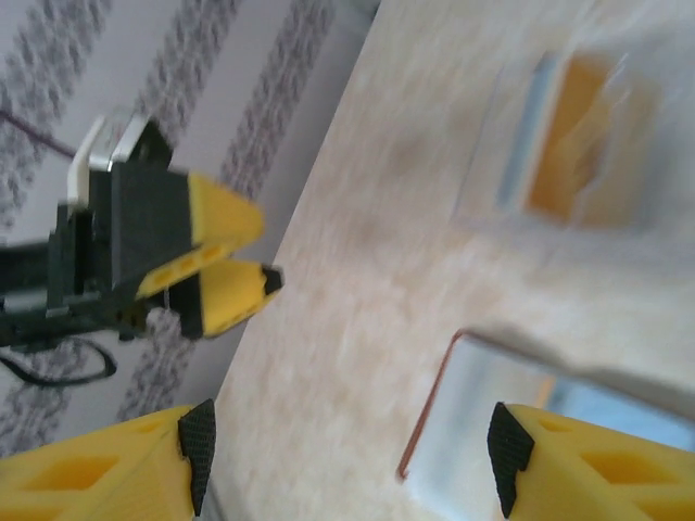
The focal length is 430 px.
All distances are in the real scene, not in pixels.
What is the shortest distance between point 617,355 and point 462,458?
0.102m

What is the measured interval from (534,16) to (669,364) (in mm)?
295

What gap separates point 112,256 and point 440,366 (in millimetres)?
218

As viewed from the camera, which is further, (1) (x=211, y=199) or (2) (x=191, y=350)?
(2) (x=191, y=350)

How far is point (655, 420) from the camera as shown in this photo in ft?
0.560

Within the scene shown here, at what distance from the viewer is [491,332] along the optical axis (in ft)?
0.904

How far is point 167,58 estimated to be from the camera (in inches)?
22.53

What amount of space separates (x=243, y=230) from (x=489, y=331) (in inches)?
6.73

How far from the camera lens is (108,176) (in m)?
0.192

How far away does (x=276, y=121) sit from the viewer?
65.8cm

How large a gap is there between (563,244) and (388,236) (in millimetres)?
176

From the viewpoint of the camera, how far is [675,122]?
0.747ft

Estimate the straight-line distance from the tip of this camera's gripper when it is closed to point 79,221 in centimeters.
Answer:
16.0

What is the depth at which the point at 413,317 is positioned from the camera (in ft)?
1.112

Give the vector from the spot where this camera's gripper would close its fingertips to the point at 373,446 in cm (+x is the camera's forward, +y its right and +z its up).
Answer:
(23.0, 1.9, -10.3)

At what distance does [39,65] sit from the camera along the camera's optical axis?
1.658 ft

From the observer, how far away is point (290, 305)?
520 mm

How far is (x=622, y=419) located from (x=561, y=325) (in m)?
0.067

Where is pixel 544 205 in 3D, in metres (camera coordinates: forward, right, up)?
(0.201, 0.093, 0.028)

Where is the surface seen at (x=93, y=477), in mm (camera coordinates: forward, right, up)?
(71, -43, -36)

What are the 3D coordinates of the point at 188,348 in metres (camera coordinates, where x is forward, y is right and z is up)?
(0.639, -0.239, -0.126)

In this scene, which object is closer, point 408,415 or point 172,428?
point 172,428

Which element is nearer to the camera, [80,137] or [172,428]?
[172,428]

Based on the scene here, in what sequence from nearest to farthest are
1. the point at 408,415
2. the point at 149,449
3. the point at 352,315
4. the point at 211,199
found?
the point at 149,449 < the point at 211,199 < the point at 408,415 < the point at 352,315

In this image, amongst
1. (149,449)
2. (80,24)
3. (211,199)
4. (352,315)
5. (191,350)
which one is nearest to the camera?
(149,449)

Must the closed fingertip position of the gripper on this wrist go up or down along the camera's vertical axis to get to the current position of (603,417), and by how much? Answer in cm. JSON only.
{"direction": "down", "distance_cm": 3.2}

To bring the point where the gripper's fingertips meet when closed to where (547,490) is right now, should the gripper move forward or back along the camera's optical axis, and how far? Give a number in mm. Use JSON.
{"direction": "back", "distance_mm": 25}
